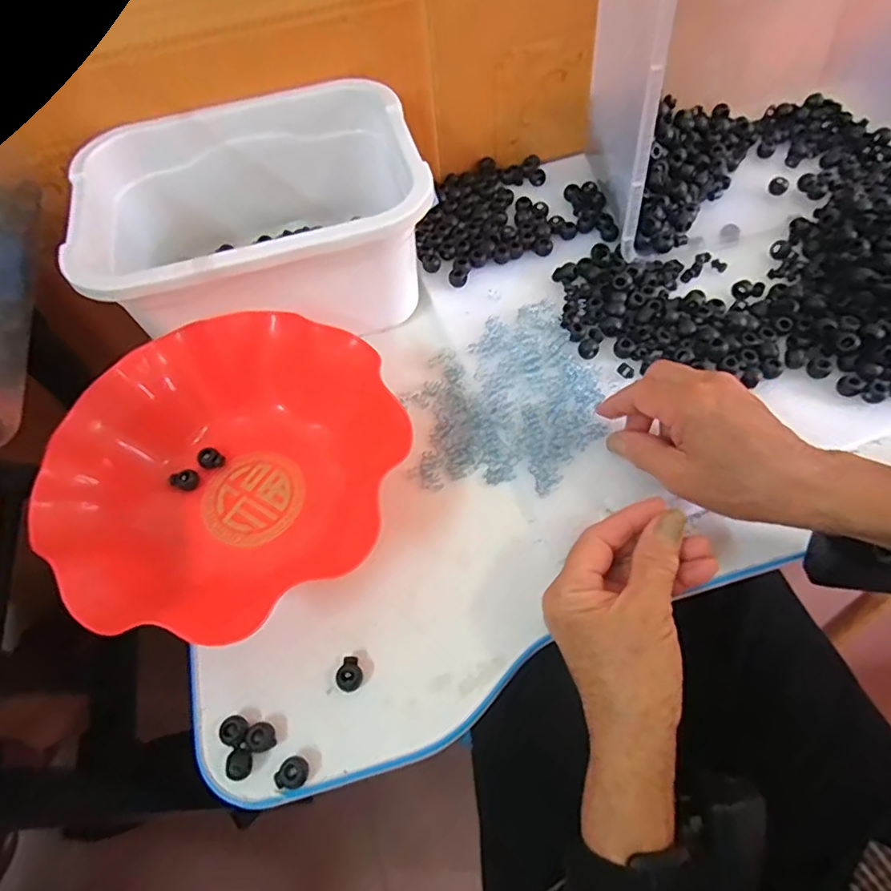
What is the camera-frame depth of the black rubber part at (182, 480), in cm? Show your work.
Edges: (168, 480), (200, 480)
Actual size across the line of sight: about 2.3 cm
Size in pixels = 200 - 168 = 32 px
Focal length: about 570 px
Depth = focal length * actual size / size in pixels = 570 * 2.3 / 32 = 41.0 cm
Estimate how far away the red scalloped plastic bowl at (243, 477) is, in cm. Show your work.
Edges: (43, 455), (408, 453)
Actual size across the line of sight: about 24.6 cm
Size in pixels = sqrt((408 - 43)^2 + (455 - 453)^2) = 365 px
Depth = focal length * actual size / size in pixels = 570 * 24.6 / 365 = 38.4 cm
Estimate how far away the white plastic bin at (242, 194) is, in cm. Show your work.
Edges: (68, 205), (432, 205)
Actual size across the line of sight: about 29.1 cm
Size in pixels = 432 - 68 = 364 px
Depth = focal length * actual size / size in pixels = 570 * 29.1 / 364 = 45.6 cm
